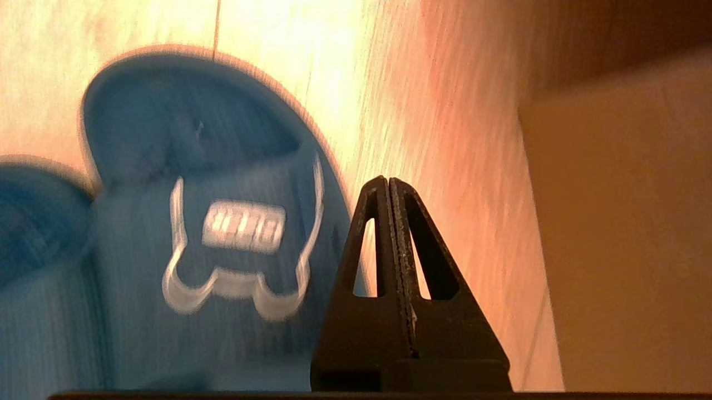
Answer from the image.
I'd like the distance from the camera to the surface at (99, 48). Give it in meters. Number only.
0.195

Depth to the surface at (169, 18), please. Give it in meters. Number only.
0.198

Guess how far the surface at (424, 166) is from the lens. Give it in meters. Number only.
0.211

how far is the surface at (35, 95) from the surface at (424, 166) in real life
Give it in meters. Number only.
0.217

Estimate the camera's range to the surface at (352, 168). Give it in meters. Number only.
0.208

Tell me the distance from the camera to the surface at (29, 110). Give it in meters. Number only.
0.194

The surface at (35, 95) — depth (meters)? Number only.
0.194

